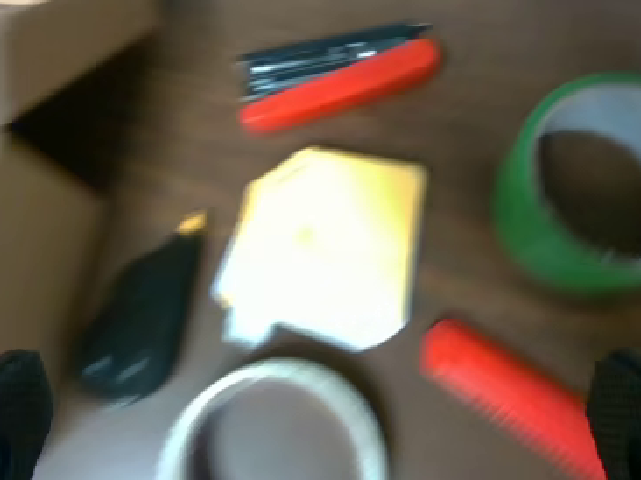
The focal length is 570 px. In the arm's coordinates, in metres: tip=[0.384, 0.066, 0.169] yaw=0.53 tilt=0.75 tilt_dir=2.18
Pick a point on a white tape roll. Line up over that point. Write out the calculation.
White tape roll: at (295, 372)
Spot straight below the gripper: (344, 380)
Offset right in the picture: about -0.022 m
Offset up in the picture: about 0.004 m
Picture right, in the arm's axes = (cos(yaw), sin(yaw)) = (cos(0.53), sin(0.53)) = (0.863, 0.506)
Picture up, in the arm's axes = (-sin(yaw), cos(yaw)) = (-0.506, 0.863)
Move = offset right * picture right + offset up * picture up = -0.022 * (0.863, 0.506) + 0.004 * (-0.506, 0.863) = (-0.021, -0.008) m
Target = tip + move = (0.384, 0.066) + (-0.021, -0.008) = (0.363, 0.058) m
Length of the move = sqrt((-0.021)^2 + (-0.008)^2) = 0.022 m
Lined up to begin with (within 0.02 m)? 0.022 >= 0.02, so no
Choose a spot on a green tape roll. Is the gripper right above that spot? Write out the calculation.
Green tape roll: at (619, 105)
Spot straight below the gripper: (344, 380)
Offset right in the picture: about 0.126 m
Offset up in the picture: about 0.118 m
Picture right, in the arm's axes = (cos(yaw), sin(yaw)) = (cos(0.53), sin(0.53)) = (0.863, 0.506)
Picture up, in the arm's axes = (-sin(yaw), cos(yaw)) = (-0.506, 0.863)
Move = offset right * picture right + offset up * picture up = 0.126 * (0.863, 0.506) + 0.118 * (-0.506, 0.863) = (0.049, 0.166) m
Target = tip + move = (0.384, 0.066) + (0.049, 0.166) = (0.433, 0.232) m
Length of the move = sqrt(0.049^2 + 0.166^2) = 0.173 m
Lined up (within 0.02 m)? 0.173 >= 0.02, so no
